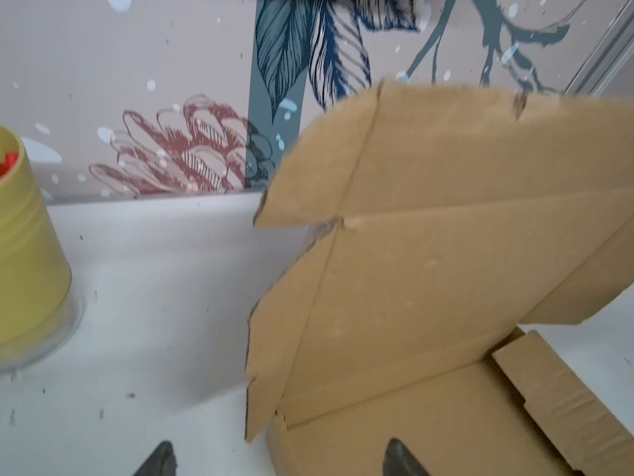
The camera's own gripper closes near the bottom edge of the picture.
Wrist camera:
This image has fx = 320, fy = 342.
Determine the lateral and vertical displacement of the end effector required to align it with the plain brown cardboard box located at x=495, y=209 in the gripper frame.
10.9 centimeters right, 4.2 centimeters up
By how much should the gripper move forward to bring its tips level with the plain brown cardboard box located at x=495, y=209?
9.0 centimeters
